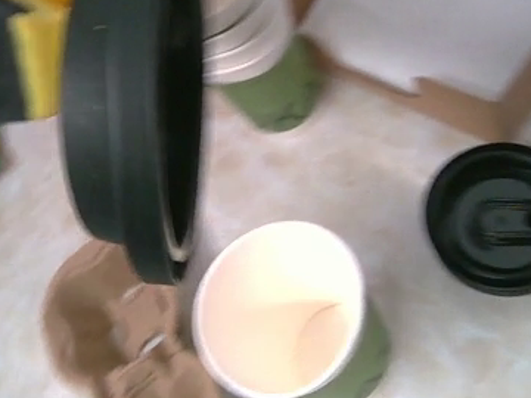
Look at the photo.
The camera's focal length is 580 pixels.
A list sorted from nearest to farthest from the camera puts the held lid located at column 139, row 96 before the cup. Is that order wrong or correct? correct
Which way would a fan aimed from the cup at the held lid located at column 139, row 96 push the air, left or right as seen by the camera? left
Suppose the planner flips the frame vertically. Which side, right or left, holds the loose black lid located at column 505, row 217? right
If the arm swaps the places of the cup and the loose black lid located at column 505, row 217, which way does the cup travel in the image, left or right? right
Rejecting the object shown higher in the frame, which of the loose black lid located at column 505, row 217 or the held lid located at column 139, row 96 would be chosen? the loose black lid
Turn the image a quarter turn counterclockwise. Which of the held lid located at column 139, row 96 or the loose black lid located at column 505, row 217 would then be further left? the held lid
